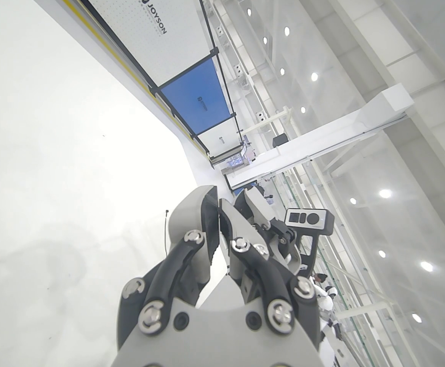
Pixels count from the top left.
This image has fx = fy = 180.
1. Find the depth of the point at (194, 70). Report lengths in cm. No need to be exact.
approx. 190 cm
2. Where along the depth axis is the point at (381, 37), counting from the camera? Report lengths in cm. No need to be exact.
approx. 231 cm
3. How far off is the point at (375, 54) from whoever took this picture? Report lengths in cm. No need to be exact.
approx. 234 cm
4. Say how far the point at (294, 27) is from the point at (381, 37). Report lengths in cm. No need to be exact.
approx. 186 cm
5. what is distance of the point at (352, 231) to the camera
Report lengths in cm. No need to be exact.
approx. 410 cm
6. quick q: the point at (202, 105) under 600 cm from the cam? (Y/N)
Y
